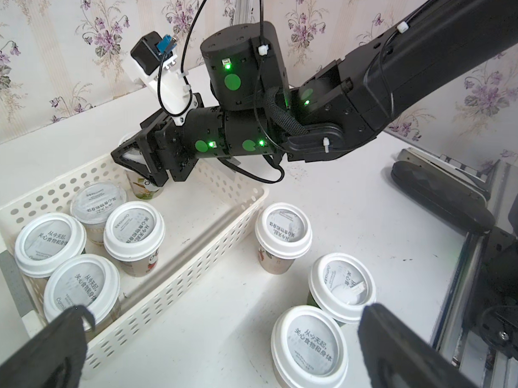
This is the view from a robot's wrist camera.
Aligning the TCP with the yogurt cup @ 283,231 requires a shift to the right.
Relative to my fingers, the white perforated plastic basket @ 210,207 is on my left.
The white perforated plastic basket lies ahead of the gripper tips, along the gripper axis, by thirty-two centimetres.
